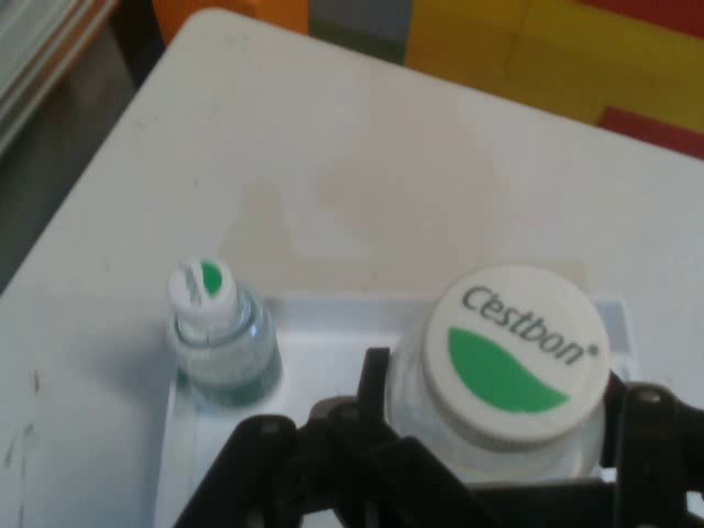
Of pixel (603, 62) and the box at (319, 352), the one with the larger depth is pixel (603, 62).
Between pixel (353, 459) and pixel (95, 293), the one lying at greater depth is pixel (95, 293).
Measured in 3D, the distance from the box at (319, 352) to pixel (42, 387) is 203 mm.
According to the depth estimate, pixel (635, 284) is 551 mm from the camera.
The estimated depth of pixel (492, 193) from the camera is 581 mm.
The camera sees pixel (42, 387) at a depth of 491 mm.
